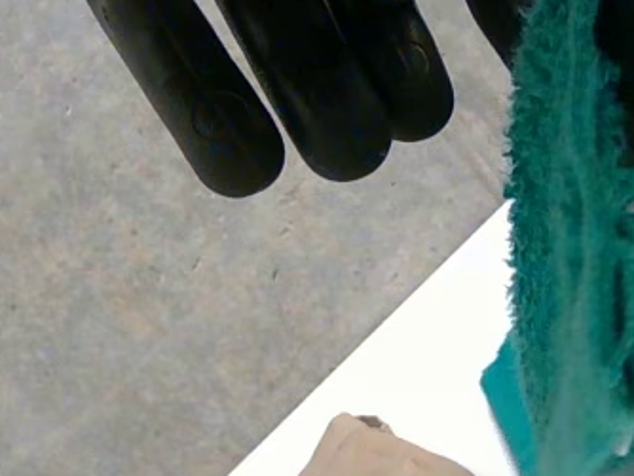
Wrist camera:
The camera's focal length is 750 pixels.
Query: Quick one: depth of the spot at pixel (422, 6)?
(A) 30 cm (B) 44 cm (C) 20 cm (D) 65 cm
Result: D
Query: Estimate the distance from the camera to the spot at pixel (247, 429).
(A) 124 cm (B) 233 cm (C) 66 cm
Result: C
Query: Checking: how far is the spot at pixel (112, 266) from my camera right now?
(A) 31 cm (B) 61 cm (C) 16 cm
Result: B
